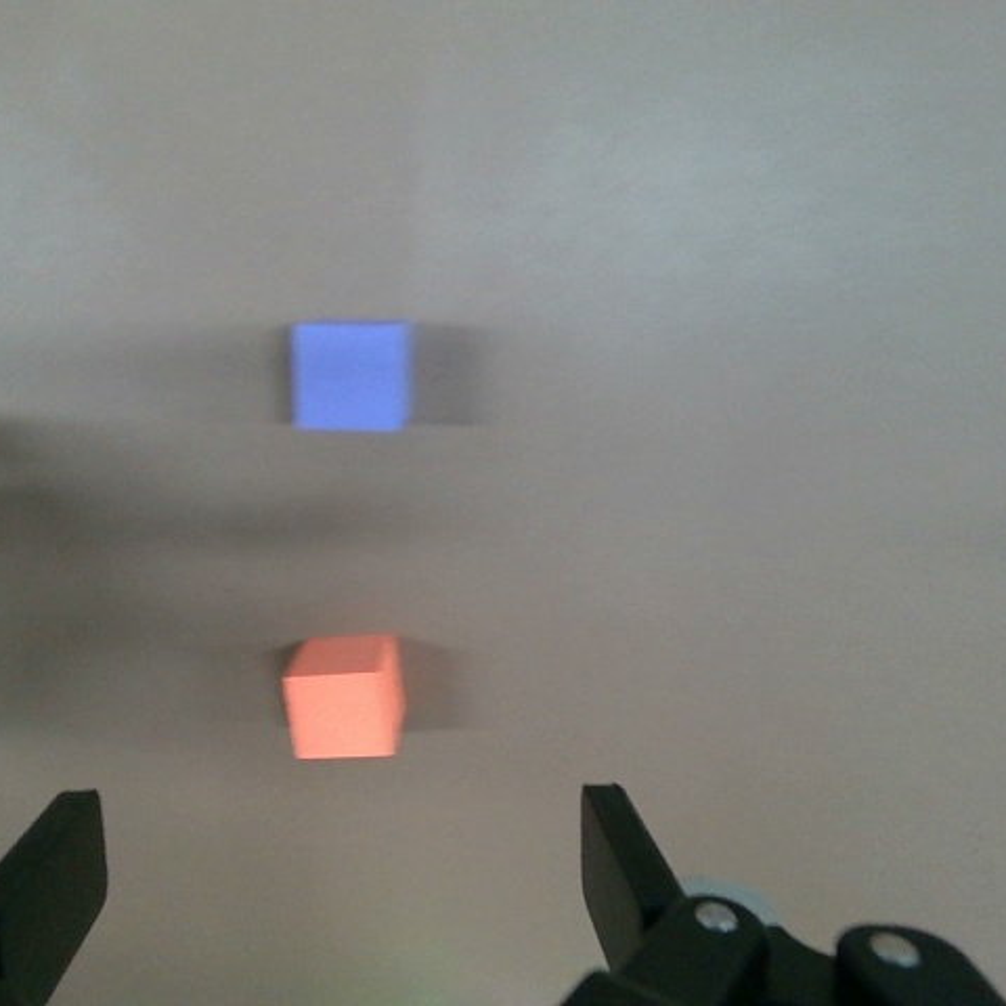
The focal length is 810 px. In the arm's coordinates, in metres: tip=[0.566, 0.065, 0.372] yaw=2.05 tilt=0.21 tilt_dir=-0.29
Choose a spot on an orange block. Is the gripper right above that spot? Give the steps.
Orange block: pixel (342, 680)
Spot straight below the gripper: (460, 445)
Gap right in the image ≈ -0.071 m
Gap up in the image ≈ -0.140 m
Image right, in the arm's axes = (cos(yaw), sin(yaw)) = (cos(2.05), sin(2.05)) = (-0.461, 0.887)
Image up, in the arm's axes = (-sin(yaw), cos(yaw)) = (-0.887, -0.461)
Move = gap right × image right + gap up × image up = -0.071 × (-0.461, 0.887) + (-0.140) × (-0.887, -0.461) = (0.157, 0.002) m
New position = tip + move = (0.566, 0.065) + (0.157, 0.002) = (0.723, 0.067) m
Length of the move = √(0.157² + 0.002²) = 0.157 m
Lined up (within 0.02 m)? 0.157 ≥ 0.02, so no
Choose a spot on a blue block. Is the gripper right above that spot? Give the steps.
Blue block: pixel (346, 365)
Spot straight below the gripper: (460, 445)
Gap right in the image ≈ -0.059 m
Gap up in the image ≈ 0.057 m
Image right, in the arm's axes = (cos(yaw), sin(yaw)) = (cos(2.05), sin(2.05)) = (-0.461, 0.887)
Image up, in the arm's axes = (-sin(yaw), cos(yaw)) = (-0.887, -0.461)
Move = gap right × image right + gap up × image up = -0.059 × (-0.461, 0.887) + 0.057 × (-0.887, -0.461) = (-0.023, -0.079) m
New position = tip + move = (0.566, 0.065) + (-0.023, -0.079) = (0.543, -0.014) m
Length of the move = √((-0.023)² + (-0.079)²) = 0.082 m
Lined up (within 0.02 m)? 0.082 ≥ 0.02, so no
